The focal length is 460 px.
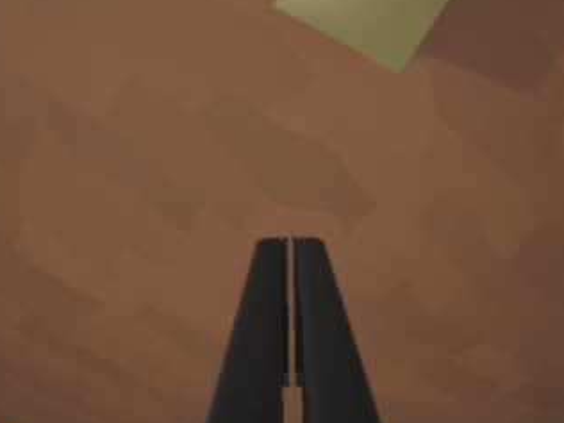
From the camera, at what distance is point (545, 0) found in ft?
0.512

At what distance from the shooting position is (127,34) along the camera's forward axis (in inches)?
6.72

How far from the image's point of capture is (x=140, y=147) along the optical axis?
20.2cm

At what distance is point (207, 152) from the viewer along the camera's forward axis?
0.668 feet

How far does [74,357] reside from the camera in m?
0.310

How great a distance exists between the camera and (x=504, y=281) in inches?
9.97

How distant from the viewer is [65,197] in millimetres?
221

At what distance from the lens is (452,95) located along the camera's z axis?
184 mm

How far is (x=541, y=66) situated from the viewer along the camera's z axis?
17.4 cm
